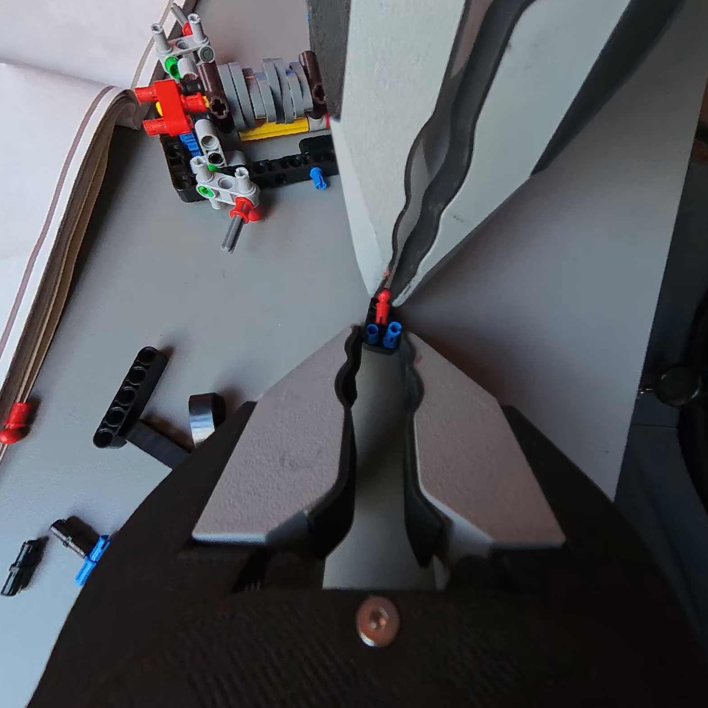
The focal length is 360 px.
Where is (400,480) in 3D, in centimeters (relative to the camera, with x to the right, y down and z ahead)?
(1.9, 5.0, 13.9)

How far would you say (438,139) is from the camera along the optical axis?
0.166 metres

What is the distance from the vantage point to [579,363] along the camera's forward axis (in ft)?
0.502

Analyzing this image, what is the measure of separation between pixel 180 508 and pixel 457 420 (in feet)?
0.204

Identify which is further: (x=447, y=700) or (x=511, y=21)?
(x=511, y=21)

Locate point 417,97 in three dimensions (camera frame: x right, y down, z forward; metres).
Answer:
(0.017, -0.065, 0.094)

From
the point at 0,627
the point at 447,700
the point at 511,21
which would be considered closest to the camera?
the point at 447,700

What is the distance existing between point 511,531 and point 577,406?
0.363 ft

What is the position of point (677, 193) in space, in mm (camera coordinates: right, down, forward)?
(170, -83, 179)

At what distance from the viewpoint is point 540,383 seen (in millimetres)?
150

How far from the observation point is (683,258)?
0.284 m

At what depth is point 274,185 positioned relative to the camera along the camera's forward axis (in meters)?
0.171

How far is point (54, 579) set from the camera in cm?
12.9

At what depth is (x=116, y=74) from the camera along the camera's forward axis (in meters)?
0.183

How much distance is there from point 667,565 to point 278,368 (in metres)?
0.303

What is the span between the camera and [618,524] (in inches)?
2.40

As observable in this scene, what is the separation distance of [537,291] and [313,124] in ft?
0.429

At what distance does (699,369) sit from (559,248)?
160 millimetres

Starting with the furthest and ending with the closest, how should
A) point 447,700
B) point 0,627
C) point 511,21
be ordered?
1. point 0,627
2. point 511,21
3. point 447,700

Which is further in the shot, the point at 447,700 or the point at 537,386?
the point at 537,386

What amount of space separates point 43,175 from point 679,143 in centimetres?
30.2

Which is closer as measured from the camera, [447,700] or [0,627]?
[447,700]

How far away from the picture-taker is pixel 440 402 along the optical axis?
0.093m
